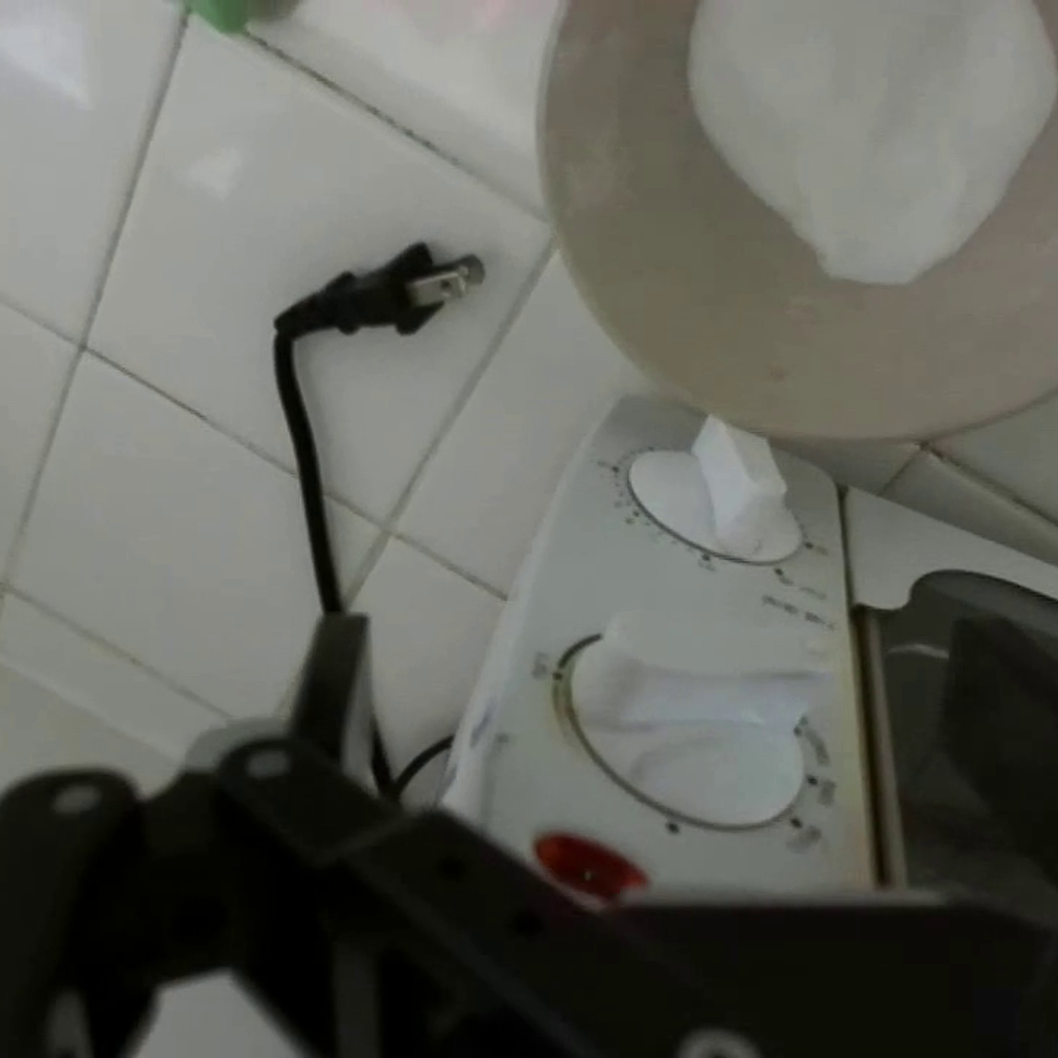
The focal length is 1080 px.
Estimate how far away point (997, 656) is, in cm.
14.5
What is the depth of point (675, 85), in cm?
23.6
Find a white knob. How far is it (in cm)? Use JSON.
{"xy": [713, 490], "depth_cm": 22.6}
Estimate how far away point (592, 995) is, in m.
0.075
